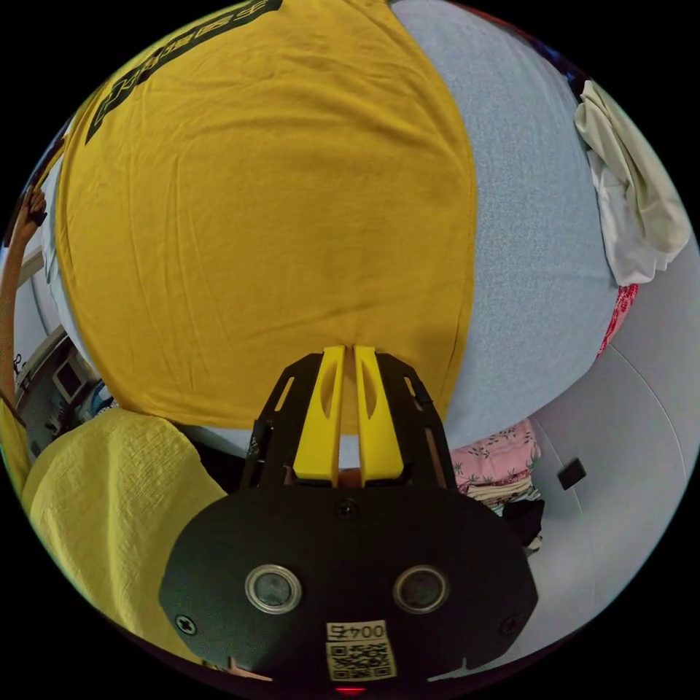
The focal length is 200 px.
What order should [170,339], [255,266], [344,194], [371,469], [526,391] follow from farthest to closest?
1. [526,391]
2. [170,339]
3. [255,266]
4. [344,194]
5. [371,469]

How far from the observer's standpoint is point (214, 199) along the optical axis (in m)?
0.105

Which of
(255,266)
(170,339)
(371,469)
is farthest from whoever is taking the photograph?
(170,339)

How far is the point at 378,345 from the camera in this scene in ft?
0.592

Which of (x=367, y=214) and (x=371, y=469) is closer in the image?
(x=371, y=469)

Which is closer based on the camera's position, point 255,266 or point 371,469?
point 371,469

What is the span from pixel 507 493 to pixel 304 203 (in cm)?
104.8

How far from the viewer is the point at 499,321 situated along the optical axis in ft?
0.560

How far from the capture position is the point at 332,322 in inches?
6.63

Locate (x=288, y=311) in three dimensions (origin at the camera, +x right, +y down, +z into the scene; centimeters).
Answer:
(-5.3, -3.6, 16.2)

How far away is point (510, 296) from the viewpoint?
0.155 m

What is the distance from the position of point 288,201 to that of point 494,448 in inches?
39.03

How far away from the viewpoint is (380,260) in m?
0.139

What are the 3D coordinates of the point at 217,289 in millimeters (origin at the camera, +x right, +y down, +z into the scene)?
(-115, -56, 148)

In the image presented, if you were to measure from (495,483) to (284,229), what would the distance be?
1010 millimetres

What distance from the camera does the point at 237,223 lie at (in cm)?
11.8

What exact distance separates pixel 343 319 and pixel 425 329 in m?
0.072

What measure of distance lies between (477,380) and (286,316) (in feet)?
0.729

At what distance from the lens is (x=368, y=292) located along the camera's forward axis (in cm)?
15.3

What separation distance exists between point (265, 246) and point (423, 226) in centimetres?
11.6

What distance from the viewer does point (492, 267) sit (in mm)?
141

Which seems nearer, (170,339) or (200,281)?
(200,281)

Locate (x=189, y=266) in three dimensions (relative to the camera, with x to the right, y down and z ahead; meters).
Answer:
(-0.141, -0.077, 0.133)
